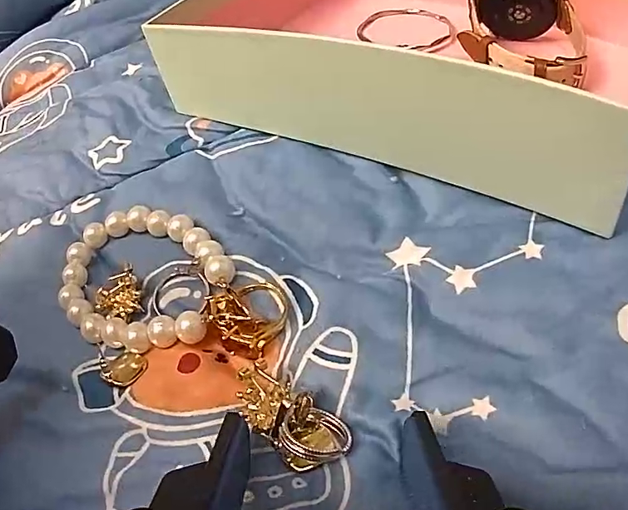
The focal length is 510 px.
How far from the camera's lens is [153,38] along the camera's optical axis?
20.1 centimetres

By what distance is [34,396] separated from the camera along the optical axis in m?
0.142

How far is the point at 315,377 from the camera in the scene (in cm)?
13.4

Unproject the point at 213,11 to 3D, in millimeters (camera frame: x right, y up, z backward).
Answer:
(-49, 121, -229)

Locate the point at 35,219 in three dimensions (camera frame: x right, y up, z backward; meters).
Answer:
(-0.122, 0.017, -0.201)

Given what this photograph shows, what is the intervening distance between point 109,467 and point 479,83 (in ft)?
0.487

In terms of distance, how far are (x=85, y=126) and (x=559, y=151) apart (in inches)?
8.55

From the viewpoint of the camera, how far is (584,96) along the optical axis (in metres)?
0.117

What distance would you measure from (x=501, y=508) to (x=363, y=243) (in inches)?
3.90

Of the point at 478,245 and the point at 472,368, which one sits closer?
the point at 472,368

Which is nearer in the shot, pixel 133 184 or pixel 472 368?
pixel 472 368

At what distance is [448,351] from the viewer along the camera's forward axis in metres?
0.133

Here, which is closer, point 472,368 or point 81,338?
point 472,368

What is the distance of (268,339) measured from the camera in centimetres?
14.5

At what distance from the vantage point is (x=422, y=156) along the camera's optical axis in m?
0.169

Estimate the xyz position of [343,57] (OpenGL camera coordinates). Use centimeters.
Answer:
(0.9, 6.3, -15.6)

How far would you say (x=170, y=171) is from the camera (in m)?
0.205

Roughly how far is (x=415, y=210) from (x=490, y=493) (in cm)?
10.4

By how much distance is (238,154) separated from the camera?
203mm

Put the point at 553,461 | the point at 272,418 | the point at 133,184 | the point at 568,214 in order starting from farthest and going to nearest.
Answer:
the point at 133,184
the point at 568,214
the point at 272,418
the point at 553,461

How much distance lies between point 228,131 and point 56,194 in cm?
8.3

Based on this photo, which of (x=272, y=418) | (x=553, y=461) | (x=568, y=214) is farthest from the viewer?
(x=568, y=214)

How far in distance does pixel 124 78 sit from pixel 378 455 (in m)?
0.239
